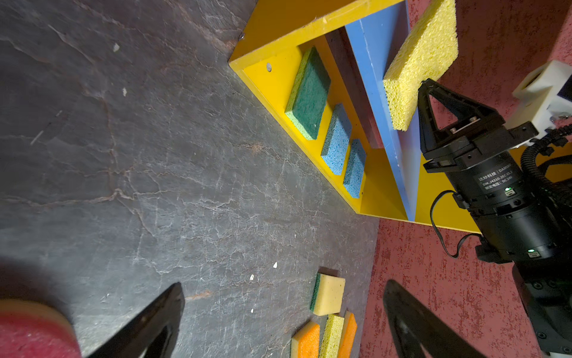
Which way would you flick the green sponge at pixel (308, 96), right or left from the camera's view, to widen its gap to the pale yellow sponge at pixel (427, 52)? left
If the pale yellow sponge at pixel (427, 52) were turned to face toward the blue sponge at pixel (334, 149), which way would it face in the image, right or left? left
